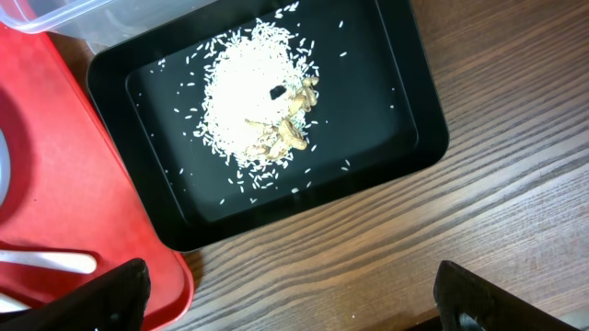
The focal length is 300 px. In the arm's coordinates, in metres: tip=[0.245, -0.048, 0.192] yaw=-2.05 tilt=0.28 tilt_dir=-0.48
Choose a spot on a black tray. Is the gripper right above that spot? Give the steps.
Black tray: at (389, 138)
Going straight down, the gripper lands at: (292, 171)
Offset right in the picture ≈ 0.092 m
Offset up in the picture ≈ 0.033 m
Picture right, in the arm's axes = (cos(yaw), sin(yaw)) = (cos(-2.05), sin(-2.05)) = (-0.461, -0.887)
Picture up, in the arm's axes = (-sin(yaw), cos(yaw)) = (0.887, -0.461)
Move = offset right × picture right + offset up × picture up = 0.092 × (-0.461, -0.887) + 0.033 × (0.887, -0.461) = (-0.013, -0.097) m
Goal = tip + move = (0.245, -0.048) + (-0.013, -0.097) = (0.232, -0.145) m
Length of the move = √((-0.013)² + (-0.097)²) = 0.098 m
Lined up (within 0.02 m)? 0.098 ≥ 0.02, so no
